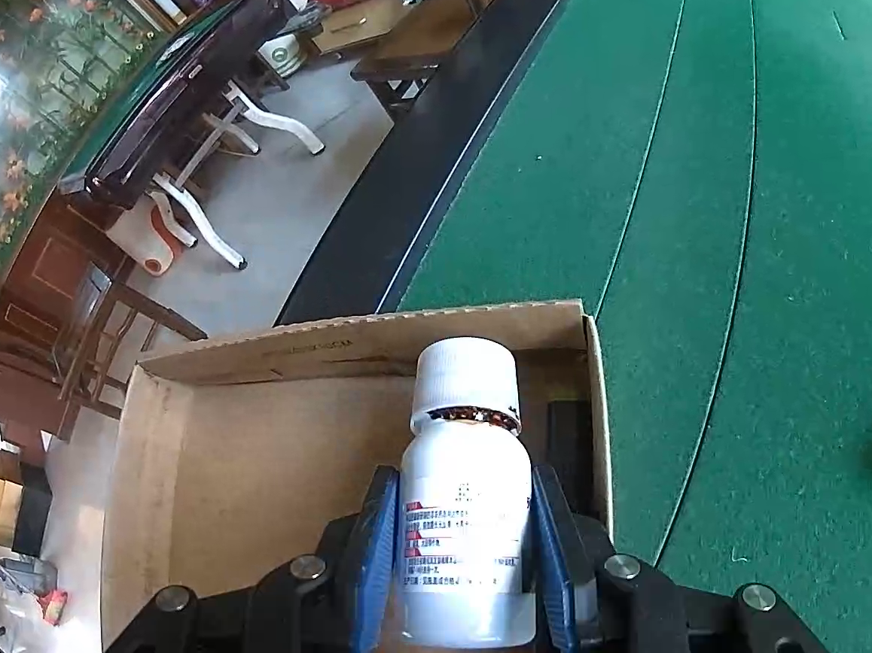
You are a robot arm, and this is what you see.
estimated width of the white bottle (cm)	3.1
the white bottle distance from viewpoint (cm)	9.9
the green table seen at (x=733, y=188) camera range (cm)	16.3
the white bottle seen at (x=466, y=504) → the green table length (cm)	16.6
